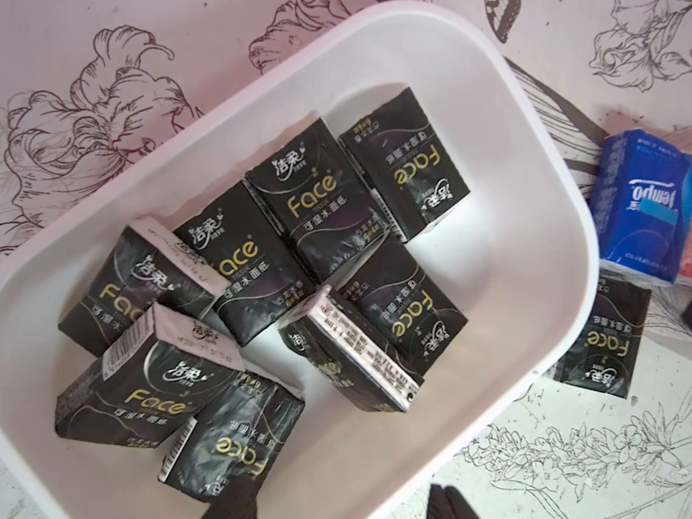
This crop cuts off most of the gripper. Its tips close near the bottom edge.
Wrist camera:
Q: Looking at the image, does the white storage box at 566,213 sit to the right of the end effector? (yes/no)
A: yes
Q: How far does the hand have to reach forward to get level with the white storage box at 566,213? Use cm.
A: 11.8 centimeters forward.
